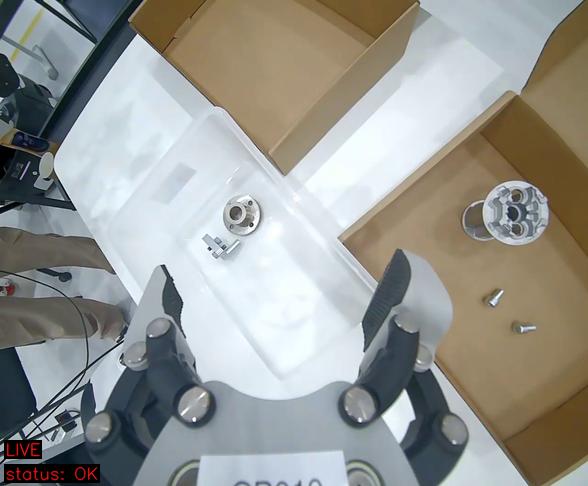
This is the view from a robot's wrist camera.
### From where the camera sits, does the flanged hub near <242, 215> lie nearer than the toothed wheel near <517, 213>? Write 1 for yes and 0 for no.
0

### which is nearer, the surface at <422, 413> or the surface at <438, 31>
surface at <422, 413>

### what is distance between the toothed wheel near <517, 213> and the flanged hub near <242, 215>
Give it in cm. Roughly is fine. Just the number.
29

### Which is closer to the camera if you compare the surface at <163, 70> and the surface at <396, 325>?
surface at <396, 325>

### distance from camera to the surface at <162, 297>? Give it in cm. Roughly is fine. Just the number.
9

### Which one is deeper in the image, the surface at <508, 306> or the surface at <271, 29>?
surface at <271, 29>

